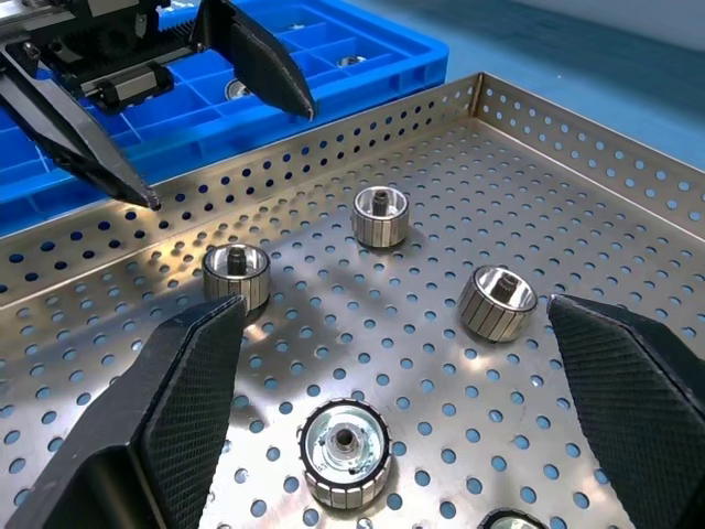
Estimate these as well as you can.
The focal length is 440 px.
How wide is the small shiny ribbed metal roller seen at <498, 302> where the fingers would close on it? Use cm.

It's about 3.3cm across.

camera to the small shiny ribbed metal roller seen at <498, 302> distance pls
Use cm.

20.8cm, roughly.

